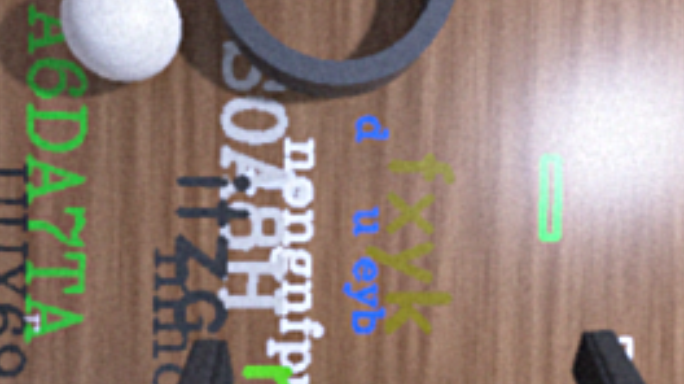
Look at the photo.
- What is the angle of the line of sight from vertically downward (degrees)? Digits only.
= 7
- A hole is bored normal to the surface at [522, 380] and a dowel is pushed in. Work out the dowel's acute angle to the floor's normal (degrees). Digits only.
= 0
